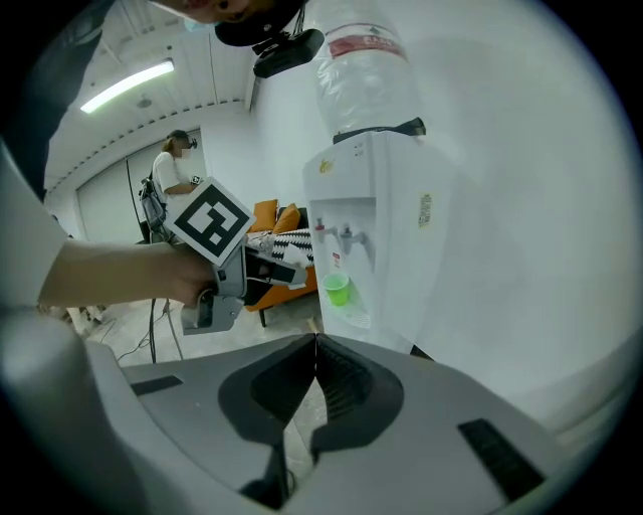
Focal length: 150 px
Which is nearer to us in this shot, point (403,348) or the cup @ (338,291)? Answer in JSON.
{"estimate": "cup @ (338,291)"}
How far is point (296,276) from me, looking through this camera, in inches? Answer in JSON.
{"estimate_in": 8.7}
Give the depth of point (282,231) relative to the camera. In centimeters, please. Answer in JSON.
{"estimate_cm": 97.6}
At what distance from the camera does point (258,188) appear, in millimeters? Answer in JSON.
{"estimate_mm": 2595}
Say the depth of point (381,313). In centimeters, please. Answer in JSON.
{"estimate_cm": 29.5}
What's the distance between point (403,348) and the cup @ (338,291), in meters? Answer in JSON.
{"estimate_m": 0.394}
